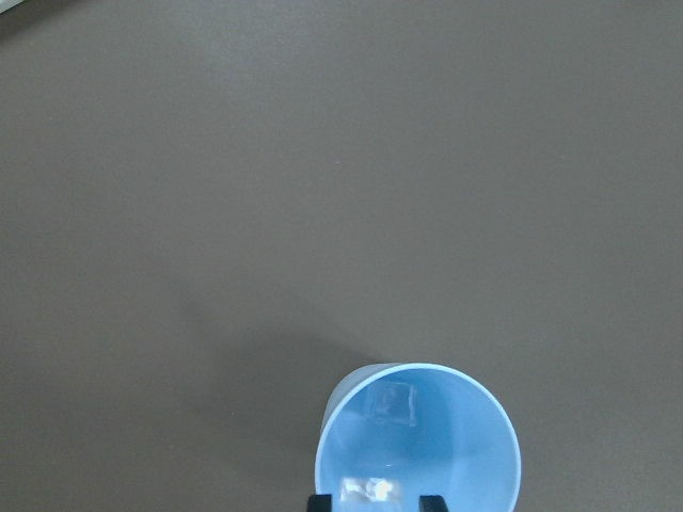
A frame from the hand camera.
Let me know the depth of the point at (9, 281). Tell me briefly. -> Roughly 24.6 cm.
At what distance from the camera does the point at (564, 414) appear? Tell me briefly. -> I'd say 27.4 cm.
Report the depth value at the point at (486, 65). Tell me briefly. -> Somewhere near 28.7 cm.
